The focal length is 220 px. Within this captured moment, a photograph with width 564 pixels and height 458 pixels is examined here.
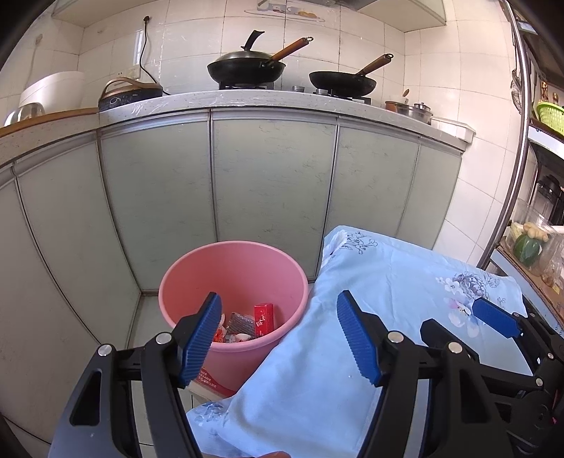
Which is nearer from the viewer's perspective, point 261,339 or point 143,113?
point 261,339

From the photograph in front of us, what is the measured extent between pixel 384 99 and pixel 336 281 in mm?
1373

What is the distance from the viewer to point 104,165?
511mm

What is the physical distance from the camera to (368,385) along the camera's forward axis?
0.18 meters

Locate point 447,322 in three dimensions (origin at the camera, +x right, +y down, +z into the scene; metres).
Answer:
(0.270, 0.147, 0.255)

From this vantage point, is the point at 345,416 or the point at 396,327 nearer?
the point at 345,416

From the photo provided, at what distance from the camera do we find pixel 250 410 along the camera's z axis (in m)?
0.15

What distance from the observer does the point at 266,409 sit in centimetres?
15.8

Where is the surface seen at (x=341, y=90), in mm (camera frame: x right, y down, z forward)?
(251, -593, 773)

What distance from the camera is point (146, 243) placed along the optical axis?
68.9 cm

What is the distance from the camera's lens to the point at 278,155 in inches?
25.73

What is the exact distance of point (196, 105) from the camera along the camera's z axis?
0.51 meters

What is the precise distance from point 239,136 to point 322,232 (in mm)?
469

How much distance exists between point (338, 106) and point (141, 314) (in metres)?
1.06

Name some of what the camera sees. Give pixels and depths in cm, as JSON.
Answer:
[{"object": "pale blue floral cloth", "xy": [389, 283], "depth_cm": 33.7}, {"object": "red box", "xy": [211, 380], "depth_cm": 35.7}, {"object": "grey wrapper", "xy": [241, 322], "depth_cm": 41.3}, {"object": "rice cooker", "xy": [129, 96], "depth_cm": 52.9}, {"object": "pink bucket", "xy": [240, 268], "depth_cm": 41.6}, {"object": "red packet", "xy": [263, 316], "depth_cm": 37.3}]

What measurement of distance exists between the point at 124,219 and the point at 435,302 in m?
0.89

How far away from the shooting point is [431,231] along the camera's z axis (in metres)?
1.01

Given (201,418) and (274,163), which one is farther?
(274,163)
